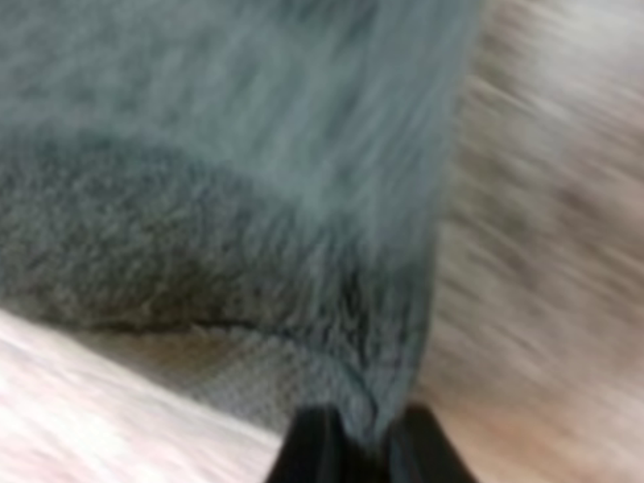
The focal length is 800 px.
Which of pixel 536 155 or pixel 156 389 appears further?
pixel 156 389

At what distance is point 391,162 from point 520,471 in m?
0.051

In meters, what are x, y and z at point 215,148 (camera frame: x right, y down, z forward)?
(-0.018, -0.015, 0.133)

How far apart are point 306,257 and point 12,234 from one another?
0.062 m

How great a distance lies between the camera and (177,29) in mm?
127

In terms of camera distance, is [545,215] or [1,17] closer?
[545,215]

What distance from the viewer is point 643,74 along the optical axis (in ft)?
0.310

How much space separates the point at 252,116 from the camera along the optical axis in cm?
12.8

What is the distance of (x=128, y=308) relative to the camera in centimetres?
14.8

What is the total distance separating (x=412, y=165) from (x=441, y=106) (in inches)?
0.40

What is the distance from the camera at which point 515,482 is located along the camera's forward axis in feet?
0.409

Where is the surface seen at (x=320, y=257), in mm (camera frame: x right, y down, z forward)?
(0, 3, 130)

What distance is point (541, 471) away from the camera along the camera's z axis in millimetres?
122

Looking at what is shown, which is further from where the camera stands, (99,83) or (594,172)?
(99,83)

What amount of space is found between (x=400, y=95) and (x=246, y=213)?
3.4 cm

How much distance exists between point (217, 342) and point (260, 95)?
0.045 m

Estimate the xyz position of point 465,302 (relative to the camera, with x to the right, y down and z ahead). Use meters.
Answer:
(0.021, 0.009, 0.116)

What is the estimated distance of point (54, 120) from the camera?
0.464ft

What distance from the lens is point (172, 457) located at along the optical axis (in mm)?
150

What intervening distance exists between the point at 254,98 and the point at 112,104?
0.026m

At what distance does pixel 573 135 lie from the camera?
0.329 ft
